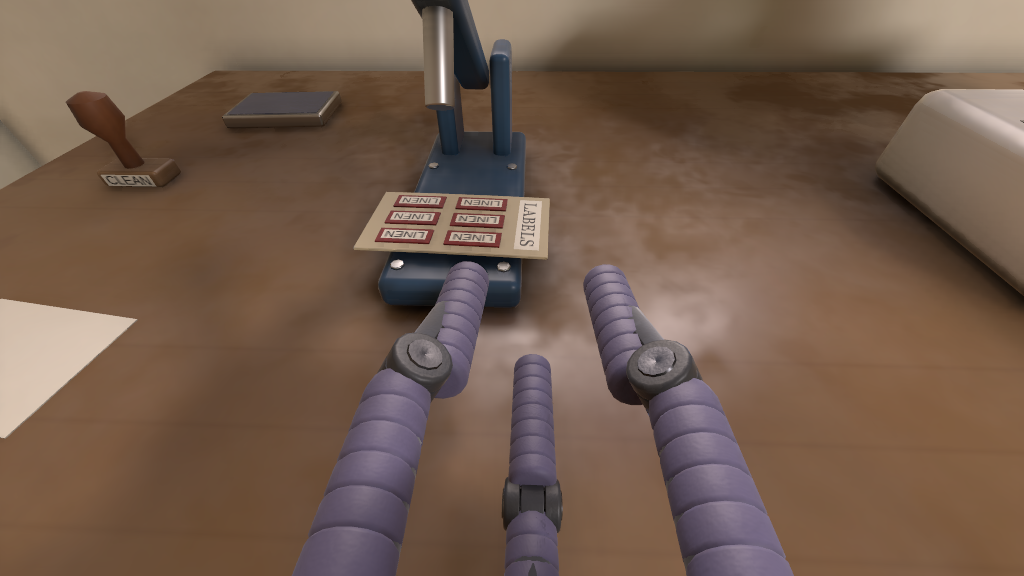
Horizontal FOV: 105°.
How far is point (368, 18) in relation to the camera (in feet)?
1.70

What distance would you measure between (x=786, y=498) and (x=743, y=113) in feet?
1.33

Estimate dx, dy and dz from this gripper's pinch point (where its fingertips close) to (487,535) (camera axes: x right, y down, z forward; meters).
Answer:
(-0.016, 0.077, 0.019)

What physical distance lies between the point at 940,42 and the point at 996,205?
1.527ft

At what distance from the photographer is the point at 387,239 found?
22.8cm

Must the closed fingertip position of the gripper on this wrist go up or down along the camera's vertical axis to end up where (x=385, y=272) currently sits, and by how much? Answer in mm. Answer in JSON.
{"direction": "up", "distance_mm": 23}

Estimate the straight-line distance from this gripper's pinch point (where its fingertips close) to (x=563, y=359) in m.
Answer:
0.08

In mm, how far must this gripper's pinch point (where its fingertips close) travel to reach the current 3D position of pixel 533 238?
109

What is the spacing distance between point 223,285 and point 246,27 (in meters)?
0.48

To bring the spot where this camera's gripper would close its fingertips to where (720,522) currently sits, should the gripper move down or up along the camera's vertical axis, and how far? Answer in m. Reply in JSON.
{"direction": "down", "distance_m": 0.019}

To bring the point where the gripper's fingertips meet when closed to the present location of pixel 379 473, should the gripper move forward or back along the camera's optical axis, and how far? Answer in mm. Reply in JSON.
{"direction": "back", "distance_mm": 66}

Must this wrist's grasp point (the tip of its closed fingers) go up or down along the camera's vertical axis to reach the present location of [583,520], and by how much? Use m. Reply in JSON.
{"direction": "down", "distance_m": 0.074}

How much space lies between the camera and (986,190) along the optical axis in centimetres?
24.1

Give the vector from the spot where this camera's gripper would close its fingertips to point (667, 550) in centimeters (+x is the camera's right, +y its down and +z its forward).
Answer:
(4.9, 8.0, 1.5)

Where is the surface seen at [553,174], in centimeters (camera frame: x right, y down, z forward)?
(3.5, -9.6, 33.7)

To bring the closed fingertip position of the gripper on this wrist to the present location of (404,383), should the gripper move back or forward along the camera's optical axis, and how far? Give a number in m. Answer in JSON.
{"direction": "back", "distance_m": 0.050}

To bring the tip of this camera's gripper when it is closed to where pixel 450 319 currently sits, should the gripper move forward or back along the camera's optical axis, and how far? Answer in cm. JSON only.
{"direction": "back", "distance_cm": 2.7}

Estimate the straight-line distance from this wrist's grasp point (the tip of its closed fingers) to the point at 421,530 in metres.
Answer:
0.09

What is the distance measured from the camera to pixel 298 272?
0.25 meters

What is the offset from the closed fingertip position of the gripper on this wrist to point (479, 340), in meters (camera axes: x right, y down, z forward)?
(-0.025, 0.014, 0.083)
